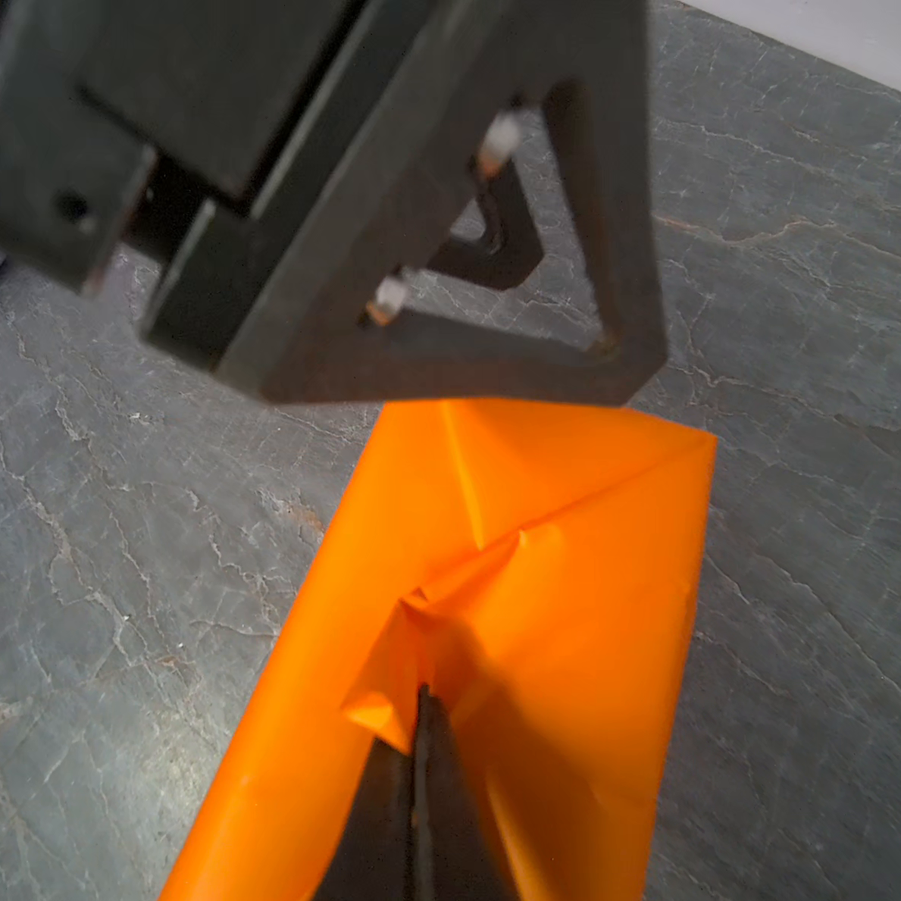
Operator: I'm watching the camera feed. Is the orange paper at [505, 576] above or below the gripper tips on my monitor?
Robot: above
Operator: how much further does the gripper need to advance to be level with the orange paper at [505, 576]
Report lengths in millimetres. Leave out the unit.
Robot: 17
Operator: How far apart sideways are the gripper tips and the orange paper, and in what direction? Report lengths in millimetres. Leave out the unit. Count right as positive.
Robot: +20
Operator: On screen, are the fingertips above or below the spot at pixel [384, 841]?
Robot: above
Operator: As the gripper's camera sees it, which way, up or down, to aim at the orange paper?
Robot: up
